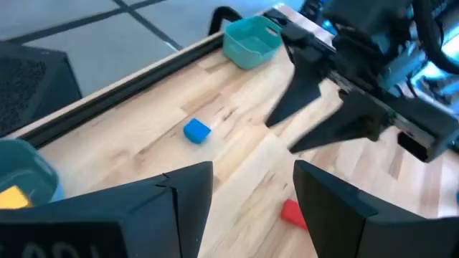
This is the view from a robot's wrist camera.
If the red block seen at [290, 214] were exchanged with the small blue cube seen at [196, 132], would the red block seen at [290, 214] have to travel leftward in the camera's view? yes
If x runs from the photo's left edge rightward, is the red block seen at [290, 214]'s x minus the small blue cube seen at [196, 132]'s x positive? yes
